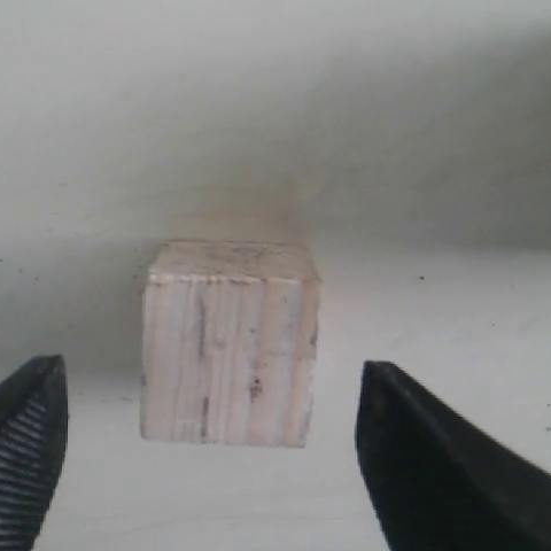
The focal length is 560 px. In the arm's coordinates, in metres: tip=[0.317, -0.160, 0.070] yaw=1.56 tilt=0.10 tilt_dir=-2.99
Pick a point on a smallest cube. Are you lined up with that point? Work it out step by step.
Smallest cube: pixel (231, 309)
Going straight down, the gripper lands at: (220, 329)
Gap right in the picture ≈ 0.003 m
Gap up in the picture ≈ 0.005 m
Picture right, in the arm's axes = (cos(yaw), sin(yaw)) = (cos(1.56), sin(1.56)) = (0.011, 1.000)
Picture up, in the arm's axes = (-sin(yaw), cos(yaw)) = (-1.000, 0.011)
Move = gap right * picture right + gap up * picture up = 0.003 * (0.011, 1.000) + 0.005 * (-1.000, 0.011) = (-0.005, 0.003) m
Target = tip + move = (0.317, -0.160) + (-0.005, 0.003) = (0.312, -0.157) m
Distance to move = sqrt((-0.005)^2 + 0.003^2) = 0.006 m
Lined up (within 0.02 m)? 0.006 < 0.02, so yes
